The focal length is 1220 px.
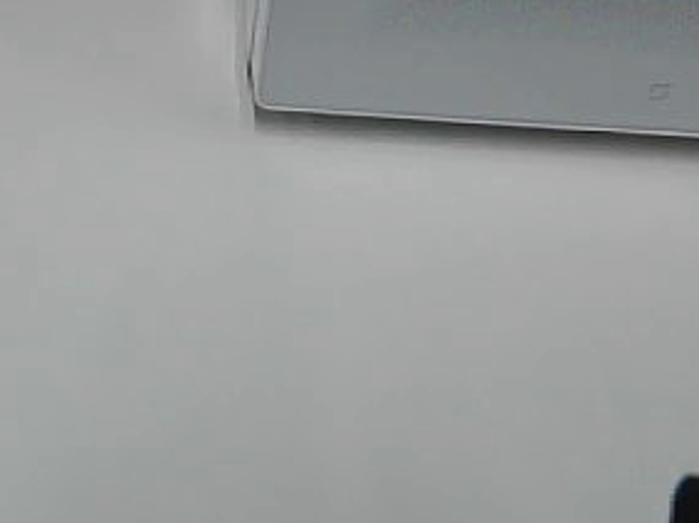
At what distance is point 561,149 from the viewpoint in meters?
0.52

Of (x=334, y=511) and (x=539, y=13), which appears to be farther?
(x=539, y=13)

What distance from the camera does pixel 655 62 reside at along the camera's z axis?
48.0 centimetres

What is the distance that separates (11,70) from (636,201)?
0.868 ft

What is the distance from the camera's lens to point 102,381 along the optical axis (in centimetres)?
41.1

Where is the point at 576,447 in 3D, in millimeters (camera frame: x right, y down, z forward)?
(76, 62, 417)

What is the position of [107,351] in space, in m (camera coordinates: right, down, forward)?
(-0.084, 0.032, 0.420)

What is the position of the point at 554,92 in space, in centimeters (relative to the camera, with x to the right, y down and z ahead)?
(8.0, -6.7, 49.0)

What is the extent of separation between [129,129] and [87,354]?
0.379 feet

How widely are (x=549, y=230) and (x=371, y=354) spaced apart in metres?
0.10

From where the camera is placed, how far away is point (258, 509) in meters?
0.39

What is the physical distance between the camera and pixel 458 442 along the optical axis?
41.3 centimetres

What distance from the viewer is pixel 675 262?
481 mm

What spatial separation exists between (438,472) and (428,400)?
2.8cm

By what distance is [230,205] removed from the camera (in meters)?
0.47

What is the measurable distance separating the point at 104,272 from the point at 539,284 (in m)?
0.16

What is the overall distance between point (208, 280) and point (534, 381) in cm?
12.2

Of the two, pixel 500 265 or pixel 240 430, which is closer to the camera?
pixel 240 430

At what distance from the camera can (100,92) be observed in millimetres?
507

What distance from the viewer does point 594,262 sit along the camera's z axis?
476 millimetres
